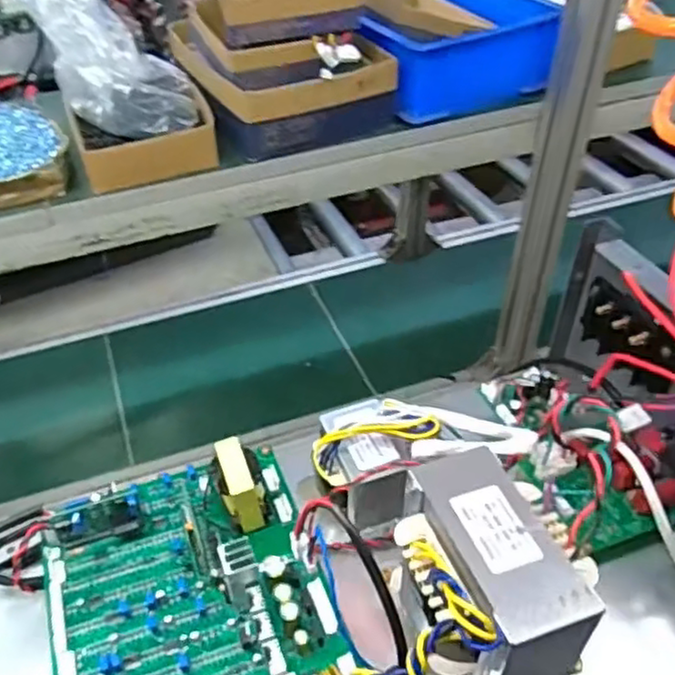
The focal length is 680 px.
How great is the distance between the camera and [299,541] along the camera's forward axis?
447 millimetres

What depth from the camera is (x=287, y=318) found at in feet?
3.81

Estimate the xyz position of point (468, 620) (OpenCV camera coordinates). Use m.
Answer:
(0.064, 0.138, 0.331)

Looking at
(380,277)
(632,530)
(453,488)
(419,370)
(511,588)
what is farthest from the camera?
(380,277)

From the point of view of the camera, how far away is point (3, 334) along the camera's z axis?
122.6 centimetres

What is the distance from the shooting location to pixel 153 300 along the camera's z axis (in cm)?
128.9

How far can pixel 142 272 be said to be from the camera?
4.383 ft

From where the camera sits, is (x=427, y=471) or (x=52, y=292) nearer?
(x=427, y=471)

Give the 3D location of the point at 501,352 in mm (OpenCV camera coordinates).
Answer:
(237, 23, 1011)

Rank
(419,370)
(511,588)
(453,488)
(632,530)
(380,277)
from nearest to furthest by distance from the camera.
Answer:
1. (511,588)
2. (453,488)
3. (632,530)
4. (419,370)
5. (380,277)

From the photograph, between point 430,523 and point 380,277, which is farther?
point 380,277

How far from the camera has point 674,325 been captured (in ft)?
1.43

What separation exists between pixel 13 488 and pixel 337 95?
732mm

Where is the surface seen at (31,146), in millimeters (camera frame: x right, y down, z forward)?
(-314, -195, 685)

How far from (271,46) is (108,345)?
2.037 feet

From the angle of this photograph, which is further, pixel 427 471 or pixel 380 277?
pixel 380 277

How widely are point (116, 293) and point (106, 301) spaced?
2.7 centimetres

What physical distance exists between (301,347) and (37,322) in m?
0.53

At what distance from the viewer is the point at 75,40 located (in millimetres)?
662

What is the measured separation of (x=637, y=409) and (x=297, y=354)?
0.68m

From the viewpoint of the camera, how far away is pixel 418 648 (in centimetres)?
33.7

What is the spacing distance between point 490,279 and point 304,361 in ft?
1.38

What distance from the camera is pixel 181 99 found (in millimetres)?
705
